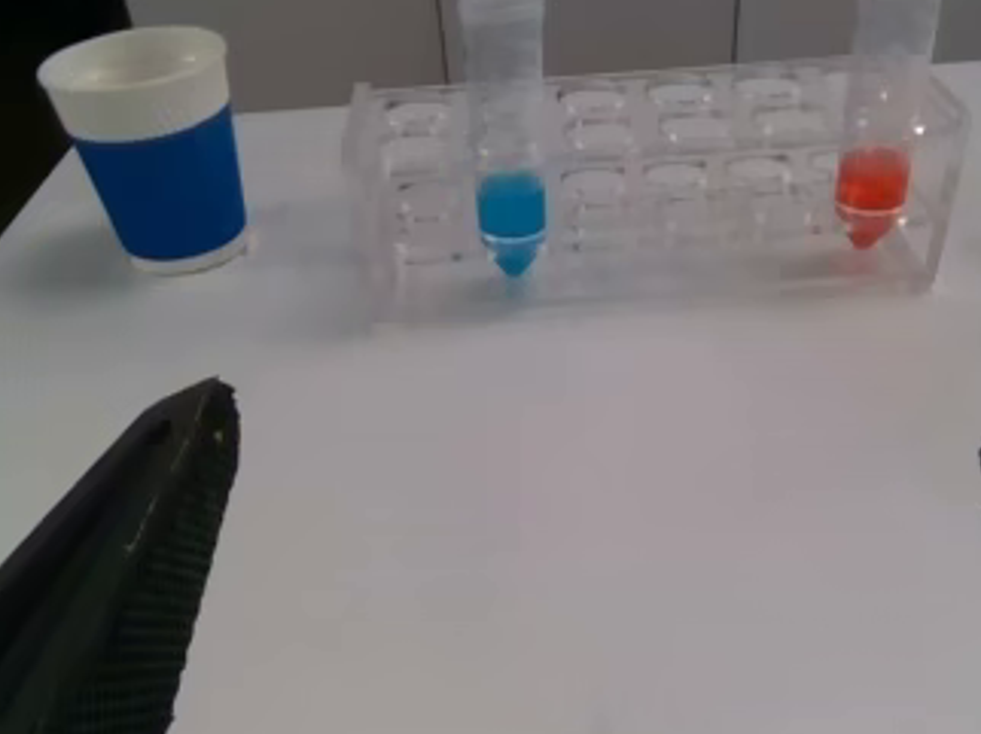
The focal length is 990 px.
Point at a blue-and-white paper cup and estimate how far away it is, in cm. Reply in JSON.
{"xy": [141, 89], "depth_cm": 39.4}
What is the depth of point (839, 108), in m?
0.40
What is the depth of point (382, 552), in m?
0.31
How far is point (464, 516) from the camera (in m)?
0.32
